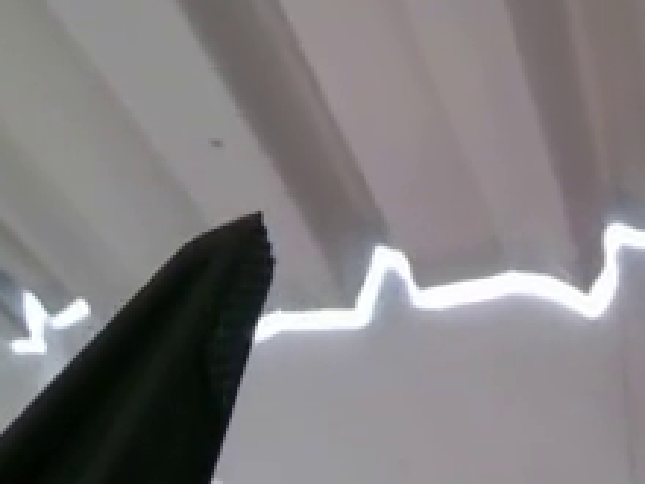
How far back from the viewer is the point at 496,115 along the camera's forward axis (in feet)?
3.360

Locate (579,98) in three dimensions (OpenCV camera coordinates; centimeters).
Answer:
(27.8, -15.7, 100.8)

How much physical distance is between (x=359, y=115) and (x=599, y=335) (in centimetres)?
42.3

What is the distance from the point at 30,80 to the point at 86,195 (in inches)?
7.20

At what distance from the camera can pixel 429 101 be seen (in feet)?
3.406

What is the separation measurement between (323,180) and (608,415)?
0.448m

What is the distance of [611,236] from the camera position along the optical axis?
1.205m

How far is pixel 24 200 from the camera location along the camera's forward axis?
4.013 feet

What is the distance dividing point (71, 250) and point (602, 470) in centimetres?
71.4

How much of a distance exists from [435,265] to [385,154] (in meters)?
0.216

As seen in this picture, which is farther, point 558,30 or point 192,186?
point 192,186

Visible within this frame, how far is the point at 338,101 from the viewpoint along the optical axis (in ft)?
3.447

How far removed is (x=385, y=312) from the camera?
4.309 feet

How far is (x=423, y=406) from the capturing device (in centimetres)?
121.8

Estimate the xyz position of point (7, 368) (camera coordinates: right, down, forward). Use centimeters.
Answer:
(-43.3, 18.3, 149.2)

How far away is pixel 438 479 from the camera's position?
115.3 cm

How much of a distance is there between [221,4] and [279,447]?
0.574m

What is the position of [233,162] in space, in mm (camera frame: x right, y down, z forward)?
(-92, -88, 1126)

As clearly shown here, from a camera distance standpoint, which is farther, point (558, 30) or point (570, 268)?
point (570, 268)

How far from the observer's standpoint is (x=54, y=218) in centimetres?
124.8
